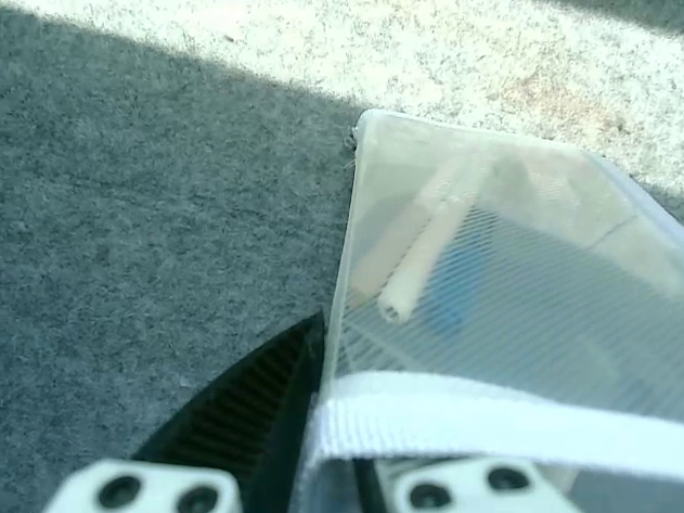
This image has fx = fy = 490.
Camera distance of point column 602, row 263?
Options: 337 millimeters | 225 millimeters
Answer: 225 millimeters
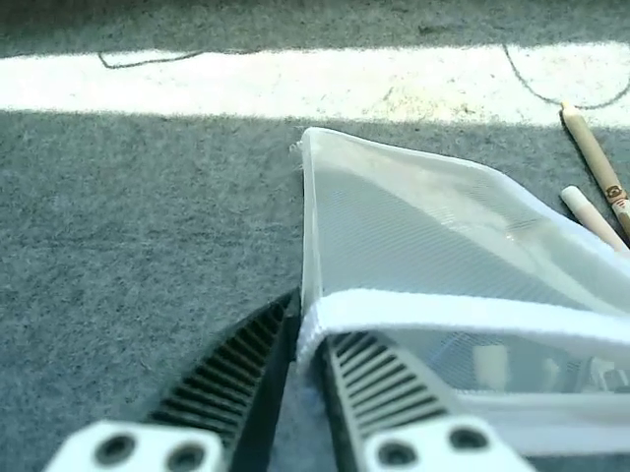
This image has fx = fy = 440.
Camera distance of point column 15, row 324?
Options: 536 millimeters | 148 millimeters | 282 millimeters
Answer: 282 millimeters
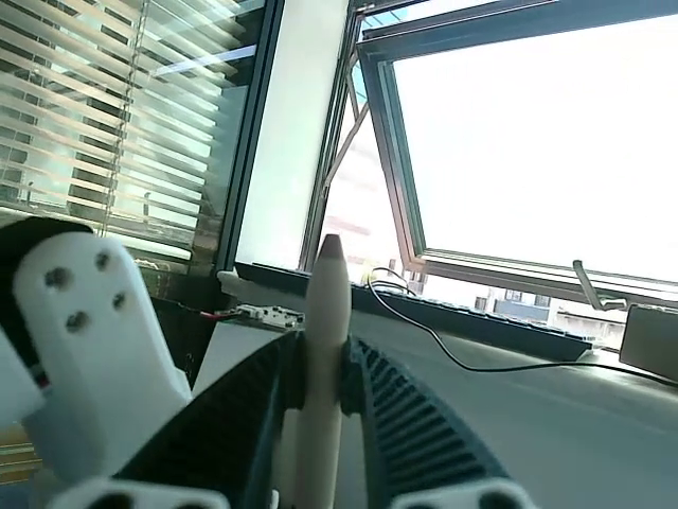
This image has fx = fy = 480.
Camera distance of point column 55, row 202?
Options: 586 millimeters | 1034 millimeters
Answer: 586 millimeters
